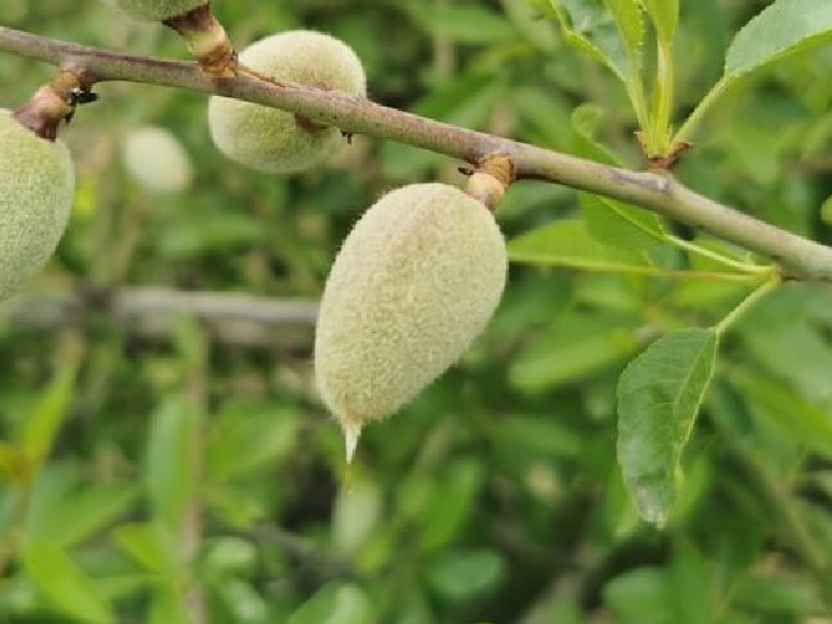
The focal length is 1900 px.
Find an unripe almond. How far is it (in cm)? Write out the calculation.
Location: (404, 299)
Edge pixels: (348, 455), (465, 195)
Size in the image = sqrt((465 - 348)^2 + (455 - 195)^2) = 285 px
Real size ≈ 3.0 cm
Distance from the camera = focal length * real size / size in the image = 1900 * 3.0 / 285 = 20.0 cm
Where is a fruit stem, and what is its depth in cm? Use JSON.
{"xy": [55, 102], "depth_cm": 20.6}
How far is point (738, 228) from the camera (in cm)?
19.9
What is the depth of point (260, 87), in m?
0.197
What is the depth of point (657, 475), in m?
0.199
